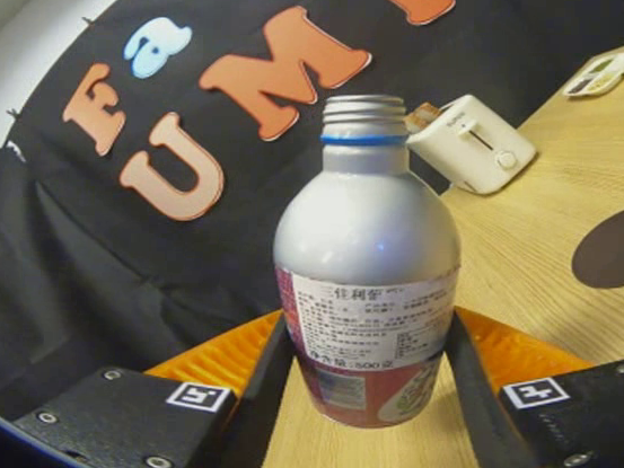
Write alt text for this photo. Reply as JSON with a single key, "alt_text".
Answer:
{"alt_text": "A gripper with orange fingers holds a labelled bottle above a wooden table, with a toaster and a dark cloth decorated with large letters behind it."}
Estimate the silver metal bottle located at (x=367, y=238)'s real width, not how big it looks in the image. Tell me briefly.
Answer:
Just about 5.8cm.
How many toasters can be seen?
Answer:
One
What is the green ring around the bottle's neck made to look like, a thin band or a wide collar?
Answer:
A thin band, but it's blue, not green.
